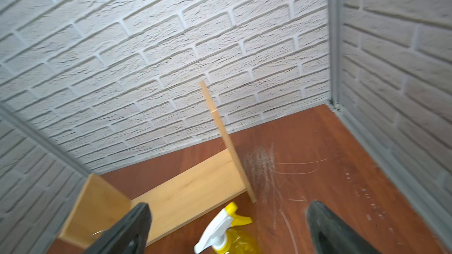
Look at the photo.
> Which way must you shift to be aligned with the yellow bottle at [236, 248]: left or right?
right
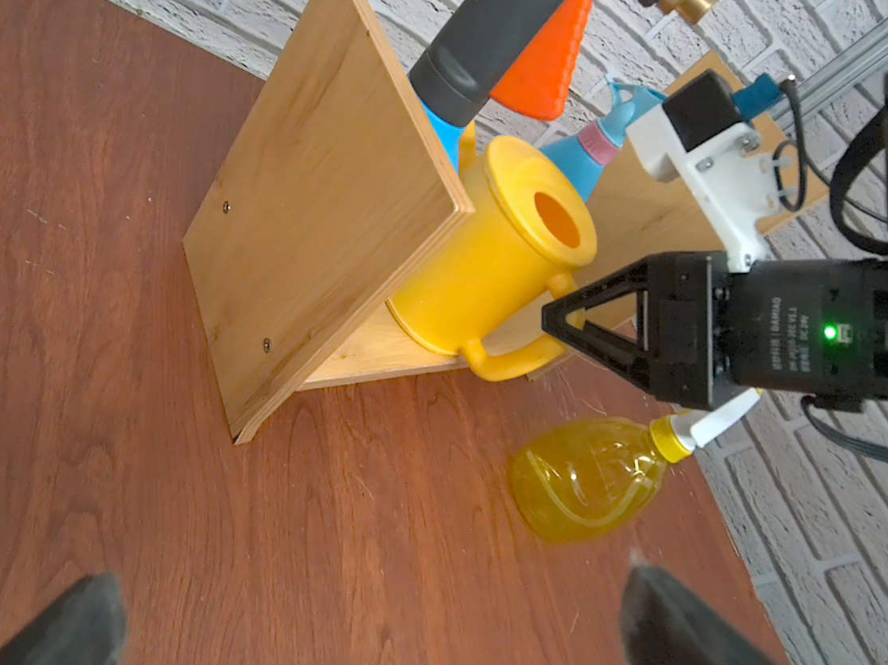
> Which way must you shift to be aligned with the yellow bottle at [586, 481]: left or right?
right
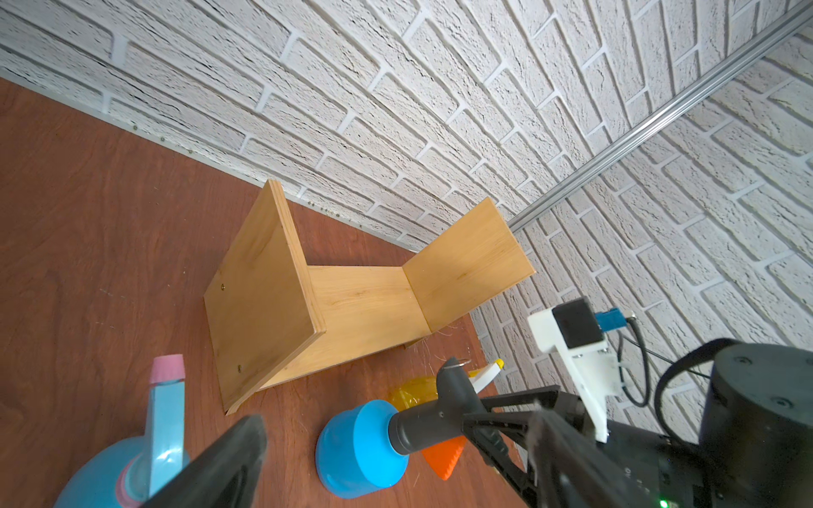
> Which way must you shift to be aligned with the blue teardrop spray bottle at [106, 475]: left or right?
left
